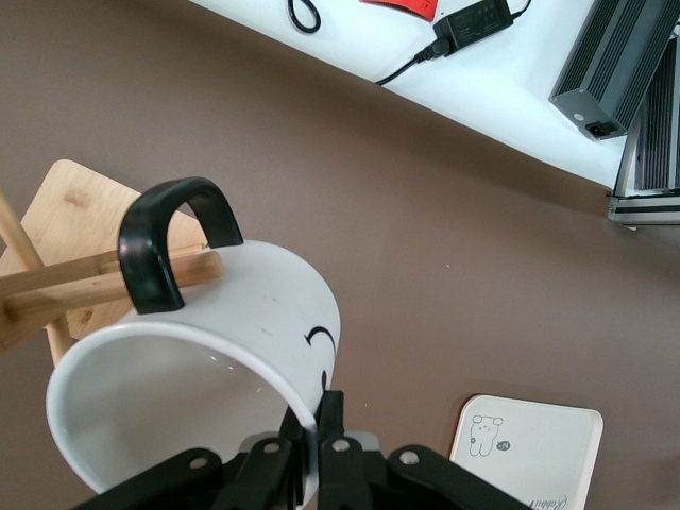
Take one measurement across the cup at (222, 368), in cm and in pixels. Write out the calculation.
Physical span ≈ 6.6 cm
Opposite edges: (119, 321), (316, 411)
Apparent span = √((316 - 119)² + (411 - 321)²) = 217 px
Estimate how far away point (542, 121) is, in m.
0.629
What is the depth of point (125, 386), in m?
0.165
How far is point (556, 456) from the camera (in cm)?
68.2
